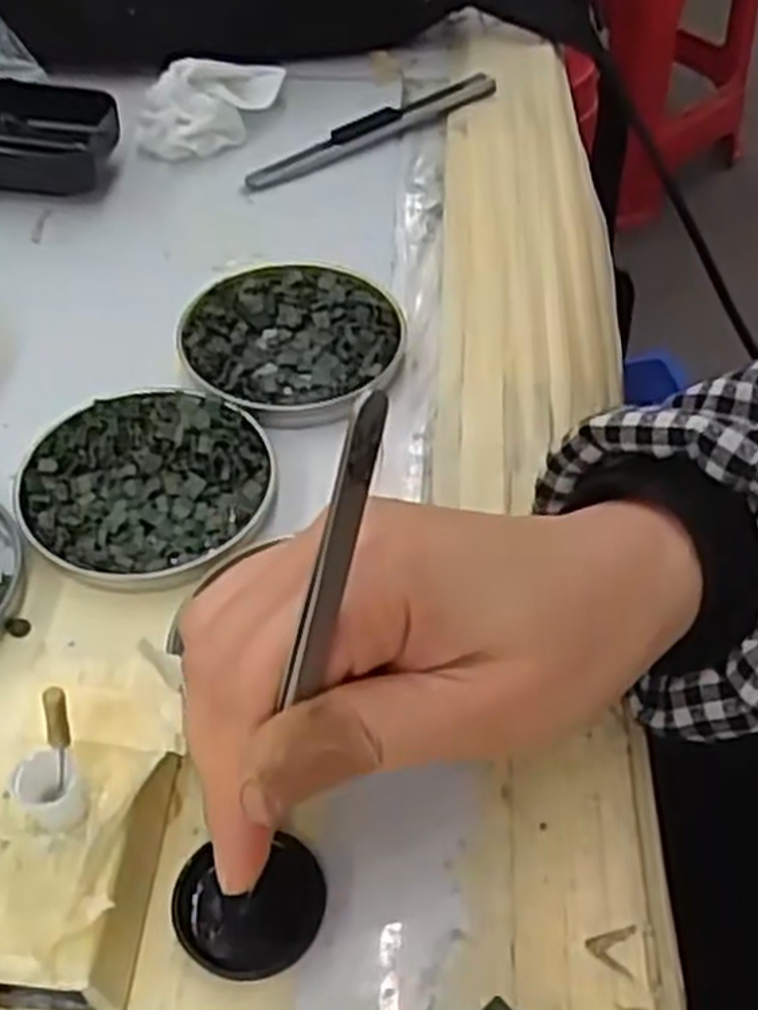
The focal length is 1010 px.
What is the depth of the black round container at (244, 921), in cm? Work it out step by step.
Edges: (171, 906), (326, 906)
Actual size ≈ 3.8 cm
Size in pixels = 326 − 171 = 155 px
Depth = focal length × actual size ÷ size in pixels = 1010 × 3.8 ÷ 155 = 24.8 cm
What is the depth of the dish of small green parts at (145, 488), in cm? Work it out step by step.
Edges: (17, 488), (275, 488)
Actual size ≈ 8.2 cm
Size in pixels = 275 − 17 = 258 px
Depth = focal length × actual size ÷ size in pixels = 1010 × 8.2 ÷ 258 = 32.1 cm
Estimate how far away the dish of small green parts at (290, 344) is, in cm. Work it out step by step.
Edges: (176, 338), (404, 338)
Actual size ≈ 8.1 cm
Size in pixels = 404 − 176 = 228 px
Depth = focal length × actual size ÷ size in pixels = 1010 × 8.1 ÷ 228 = 35.9 cm
